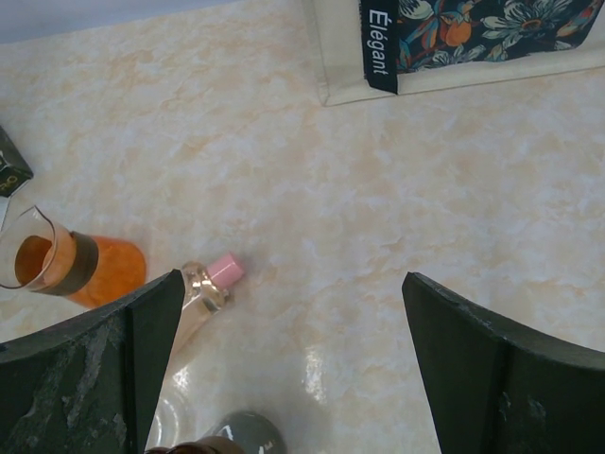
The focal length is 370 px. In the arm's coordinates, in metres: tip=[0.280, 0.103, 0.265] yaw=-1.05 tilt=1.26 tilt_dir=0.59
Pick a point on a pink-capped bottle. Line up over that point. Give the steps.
Pink-capped bottle: pixel (209, 284)
Spot straight below the gripper: (349, 338)
Error right in the picture ≈ -0.138 m
Error up in the picture ≈ 0.053 m
Picture right, in the arm's axes = (cos(yaw), sin(yaw)) = (cos(-1.05), sin(-1.05)) = (0.498, -0.867)
Picture up, in the arm's axes = (-sin(yaw), cos(yaw)) = (0.867, 0.498)
Move = error right * picture right + error up * picture up = -0.138 * (0.498, -0.867) + 0.053 * (0.867, 0.498) = (-0.023, 0.146) m
New position = tip + move = (0.280, 0.103) + (-0.023, 0.146) = (0.257, 0.249) m
Length of the move = sqrt((-0.023)^2 + 0.146^2) = 0.148 m
Lined up before the move (within 0.02 m)? 0.148 >= 0.02, so no
